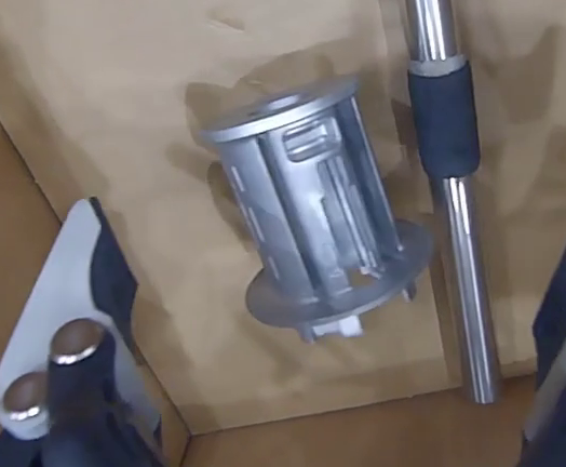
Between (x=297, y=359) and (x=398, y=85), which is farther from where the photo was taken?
(x=297, y=359)

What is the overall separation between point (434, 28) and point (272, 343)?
0.467ft

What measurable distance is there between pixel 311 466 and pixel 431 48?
0.174 m

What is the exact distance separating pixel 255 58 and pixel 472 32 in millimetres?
67

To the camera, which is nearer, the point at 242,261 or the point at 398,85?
the point at 398,85

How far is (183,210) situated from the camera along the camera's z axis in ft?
0.639

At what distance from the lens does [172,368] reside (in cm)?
24.0

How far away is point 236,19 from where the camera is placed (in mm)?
153

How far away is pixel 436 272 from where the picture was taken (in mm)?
196

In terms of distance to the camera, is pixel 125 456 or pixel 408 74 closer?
pixel 125 456

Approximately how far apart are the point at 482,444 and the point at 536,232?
86mm

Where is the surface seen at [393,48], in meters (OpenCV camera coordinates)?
(0.032, -0.053, 0.150)

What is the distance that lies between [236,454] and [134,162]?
138 millimetres

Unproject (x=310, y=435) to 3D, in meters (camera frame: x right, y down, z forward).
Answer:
(0.012, 0.088, 0.240)

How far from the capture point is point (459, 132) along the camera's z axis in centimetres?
14.8

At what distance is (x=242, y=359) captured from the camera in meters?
0.232

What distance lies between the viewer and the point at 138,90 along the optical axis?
0.560 feet

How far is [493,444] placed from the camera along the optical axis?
205mm

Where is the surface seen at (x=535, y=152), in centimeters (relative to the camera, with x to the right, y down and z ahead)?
(8.2, -2.3, 16.2)

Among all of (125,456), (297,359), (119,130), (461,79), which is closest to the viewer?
(125,456)

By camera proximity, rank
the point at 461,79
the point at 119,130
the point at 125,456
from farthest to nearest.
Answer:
the point at 119,130, the point at 461,79, the point at 125,456

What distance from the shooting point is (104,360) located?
9.0 cm

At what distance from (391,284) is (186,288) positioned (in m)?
0.096
